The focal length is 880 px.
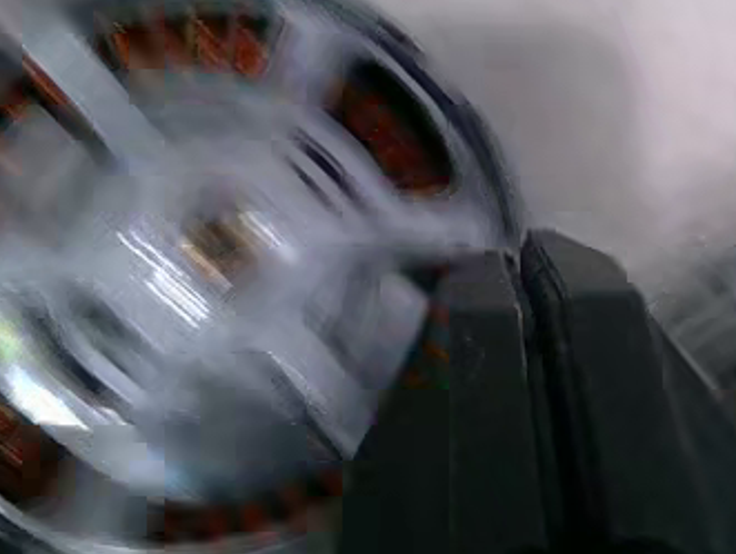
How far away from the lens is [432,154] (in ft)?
0.391

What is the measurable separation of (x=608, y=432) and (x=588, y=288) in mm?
18

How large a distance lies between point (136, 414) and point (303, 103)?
0.044 m

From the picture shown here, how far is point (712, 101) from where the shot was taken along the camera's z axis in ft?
0.622

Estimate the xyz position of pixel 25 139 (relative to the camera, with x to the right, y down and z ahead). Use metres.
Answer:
(-0.042, -0.017, 0.108)

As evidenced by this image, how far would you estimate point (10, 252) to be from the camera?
0.107 metres

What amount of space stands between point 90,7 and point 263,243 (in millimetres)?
38

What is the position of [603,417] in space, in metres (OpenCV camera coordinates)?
(0.017, 0.010, 0.063)

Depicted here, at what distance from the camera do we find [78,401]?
10.8 cm

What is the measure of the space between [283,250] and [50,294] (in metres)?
0.028

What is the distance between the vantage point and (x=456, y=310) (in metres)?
0.077

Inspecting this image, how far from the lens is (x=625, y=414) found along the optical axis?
2.48 inches

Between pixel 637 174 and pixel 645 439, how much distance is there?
127 mm

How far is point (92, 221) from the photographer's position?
106 mm

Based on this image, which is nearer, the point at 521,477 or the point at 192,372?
the point at 521,477

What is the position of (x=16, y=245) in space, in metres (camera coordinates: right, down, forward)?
(-0.041, -0.004, 0.107)

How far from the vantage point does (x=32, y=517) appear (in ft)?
0.354

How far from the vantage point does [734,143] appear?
0.188m

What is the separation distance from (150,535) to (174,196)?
1.59 inches
